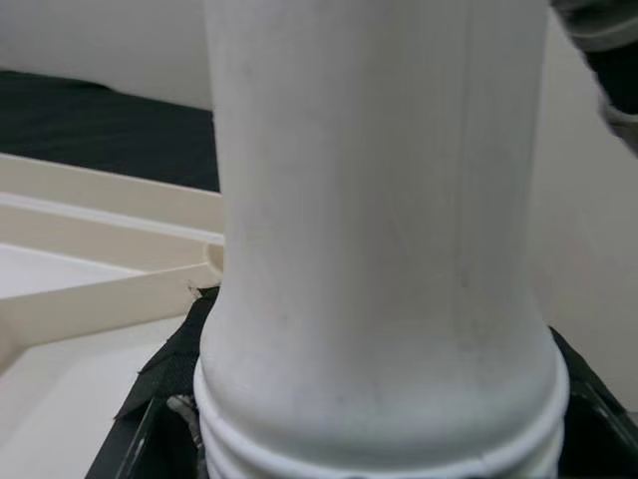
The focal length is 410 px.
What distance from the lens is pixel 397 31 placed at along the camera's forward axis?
52 millimetres

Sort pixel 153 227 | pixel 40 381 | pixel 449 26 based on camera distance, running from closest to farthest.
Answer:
pixel 449 26, pixel 40 381, pixel 153 227

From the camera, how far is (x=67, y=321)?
0.725 ft

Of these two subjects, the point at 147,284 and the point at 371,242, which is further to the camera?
the point at 147,284

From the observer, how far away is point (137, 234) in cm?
27.3

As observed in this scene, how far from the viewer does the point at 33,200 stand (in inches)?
12.03

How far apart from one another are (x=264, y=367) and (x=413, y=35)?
0.050m

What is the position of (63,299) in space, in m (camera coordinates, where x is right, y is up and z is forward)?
(-0.140, -0.030, 0.218)

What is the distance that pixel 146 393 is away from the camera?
62 mm

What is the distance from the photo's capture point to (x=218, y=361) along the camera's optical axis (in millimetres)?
62

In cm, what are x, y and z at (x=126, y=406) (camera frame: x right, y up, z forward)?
(-3.0, -2.5, 6.2)

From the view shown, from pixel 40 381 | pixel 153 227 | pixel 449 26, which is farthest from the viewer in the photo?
pixel 153 227

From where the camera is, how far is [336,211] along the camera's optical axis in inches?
2.30

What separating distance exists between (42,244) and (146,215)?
68 millimetres

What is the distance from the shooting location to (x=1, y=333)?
212mm

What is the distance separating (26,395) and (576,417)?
0.742 ft

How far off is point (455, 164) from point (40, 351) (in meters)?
0.240

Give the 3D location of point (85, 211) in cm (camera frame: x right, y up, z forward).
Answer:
(-17.7, 2.4, 30.2)

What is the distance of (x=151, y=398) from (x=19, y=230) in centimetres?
28.2

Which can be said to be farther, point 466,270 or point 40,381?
point 40,381

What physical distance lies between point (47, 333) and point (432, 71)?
9.59 inches

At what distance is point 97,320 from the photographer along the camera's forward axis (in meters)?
0.226
